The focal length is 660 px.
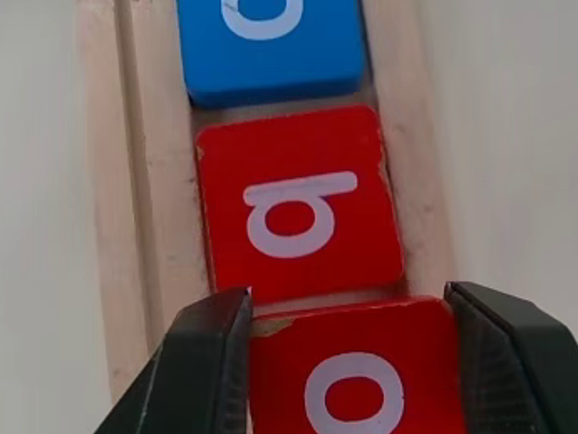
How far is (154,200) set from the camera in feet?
0.384

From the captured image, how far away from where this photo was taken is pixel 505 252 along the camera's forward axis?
0.404ft

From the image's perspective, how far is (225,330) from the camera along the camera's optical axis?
3.14 inches

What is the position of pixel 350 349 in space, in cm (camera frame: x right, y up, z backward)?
(0.9, -1.9, -9.5)

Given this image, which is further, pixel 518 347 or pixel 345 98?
pixel 345 98

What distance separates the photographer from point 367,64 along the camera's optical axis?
121 millimetres

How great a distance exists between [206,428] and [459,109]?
88mm

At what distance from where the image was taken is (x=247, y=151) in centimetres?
11.3

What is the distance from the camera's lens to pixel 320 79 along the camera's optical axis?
115 mm

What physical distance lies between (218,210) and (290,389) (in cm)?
3.3

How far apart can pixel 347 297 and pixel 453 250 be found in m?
0.022

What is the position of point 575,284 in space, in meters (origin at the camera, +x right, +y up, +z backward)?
(0.054, -0.013, -0.121)

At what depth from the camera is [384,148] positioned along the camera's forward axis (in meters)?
0.116

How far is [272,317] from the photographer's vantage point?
98 mm

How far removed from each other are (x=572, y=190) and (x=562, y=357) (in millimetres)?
64

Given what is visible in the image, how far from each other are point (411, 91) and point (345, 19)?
1.7 cm

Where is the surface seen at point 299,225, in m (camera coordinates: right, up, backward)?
(0.002, -0.002, -0.110)

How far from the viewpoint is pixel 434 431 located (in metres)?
0.095

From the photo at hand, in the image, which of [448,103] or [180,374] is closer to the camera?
[180,374]

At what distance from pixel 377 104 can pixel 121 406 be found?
0.072 metres

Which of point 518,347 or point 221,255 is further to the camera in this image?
point 221,255
